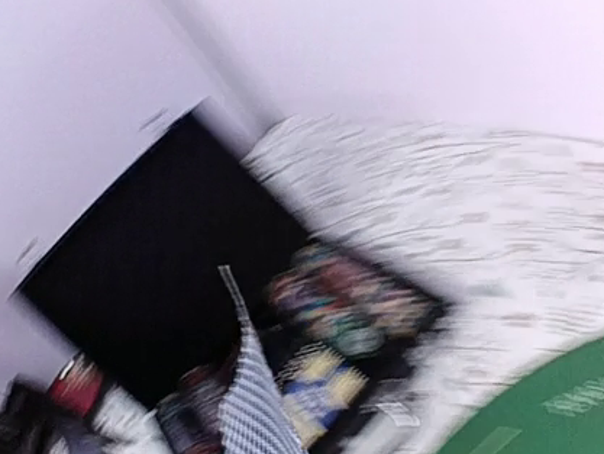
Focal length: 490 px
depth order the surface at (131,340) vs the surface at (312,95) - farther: surface at (312,95)
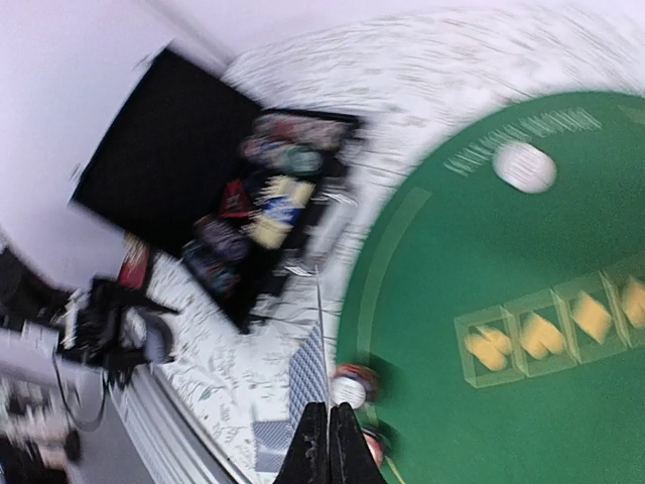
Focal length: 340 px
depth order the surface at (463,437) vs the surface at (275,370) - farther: surface at (275,370)
